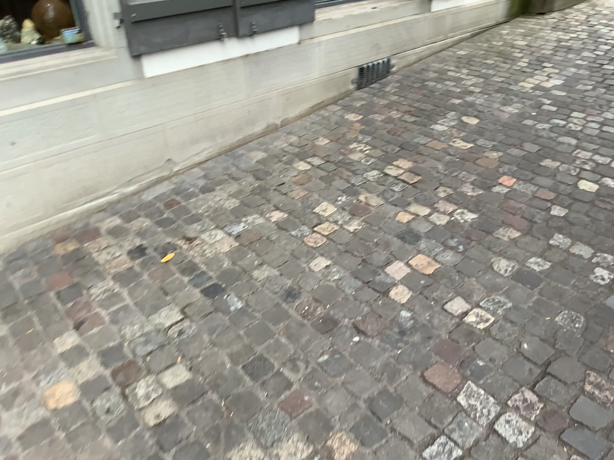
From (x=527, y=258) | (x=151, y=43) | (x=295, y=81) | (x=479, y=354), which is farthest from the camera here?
(x=295, y=81)

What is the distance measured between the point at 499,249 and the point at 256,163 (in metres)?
1.40

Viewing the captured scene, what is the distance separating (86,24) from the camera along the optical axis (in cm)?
241

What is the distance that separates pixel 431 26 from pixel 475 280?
2.76m

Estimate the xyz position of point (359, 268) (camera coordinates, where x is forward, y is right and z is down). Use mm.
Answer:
(2068, 236, 155)

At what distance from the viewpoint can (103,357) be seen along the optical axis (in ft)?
5.72

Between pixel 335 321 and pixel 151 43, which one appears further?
pixel 151 43

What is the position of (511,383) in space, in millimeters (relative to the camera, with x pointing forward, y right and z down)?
(1567, 645, 473)

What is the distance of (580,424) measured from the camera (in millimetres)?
1453

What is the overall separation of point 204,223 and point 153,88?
0.74 metres

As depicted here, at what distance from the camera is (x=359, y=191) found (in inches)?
100

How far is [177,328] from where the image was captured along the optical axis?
6.03ft

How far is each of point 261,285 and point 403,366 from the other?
25.6 inches

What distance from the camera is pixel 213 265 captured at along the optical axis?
2.13m

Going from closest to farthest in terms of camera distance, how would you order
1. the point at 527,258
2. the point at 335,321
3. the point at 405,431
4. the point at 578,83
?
1. the point at 405,431
2. the point at 335,321
3. the point at 527,258
4. the point at 578,83

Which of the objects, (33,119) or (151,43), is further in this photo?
(151,43)

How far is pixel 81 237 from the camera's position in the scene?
2.36 meters

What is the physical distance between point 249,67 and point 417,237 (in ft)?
4.75

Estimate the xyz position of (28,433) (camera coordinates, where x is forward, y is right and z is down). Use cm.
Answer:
(151, -81, 61)

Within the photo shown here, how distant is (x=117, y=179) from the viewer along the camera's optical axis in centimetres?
258

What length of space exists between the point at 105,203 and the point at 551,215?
2141 mm

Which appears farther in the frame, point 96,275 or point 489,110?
point 489,110

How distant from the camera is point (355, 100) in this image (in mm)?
3555
